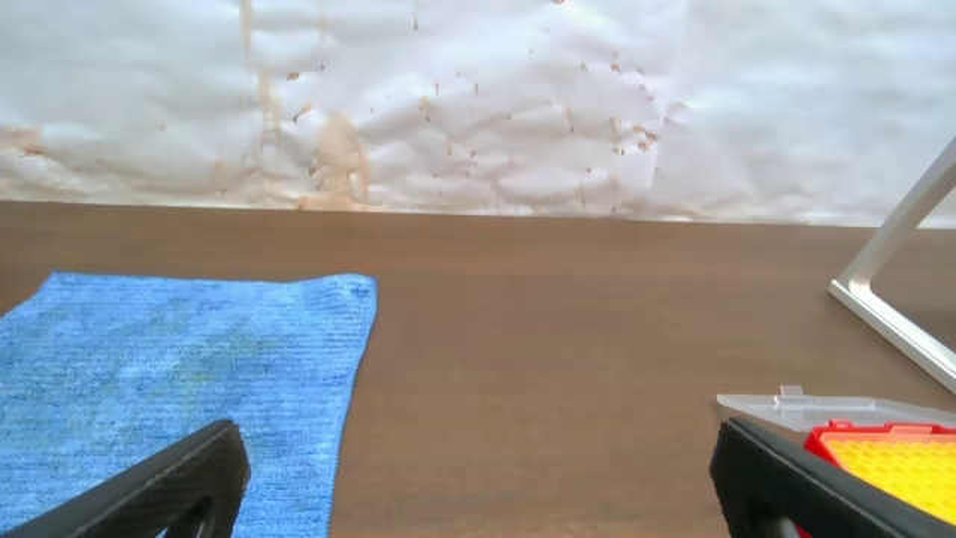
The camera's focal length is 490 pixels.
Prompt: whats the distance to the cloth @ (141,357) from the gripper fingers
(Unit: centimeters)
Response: 36.5

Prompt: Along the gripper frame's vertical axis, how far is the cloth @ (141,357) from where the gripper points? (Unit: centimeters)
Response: down: 14.7

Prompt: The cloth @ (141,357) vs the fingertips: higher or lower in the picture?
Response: higher

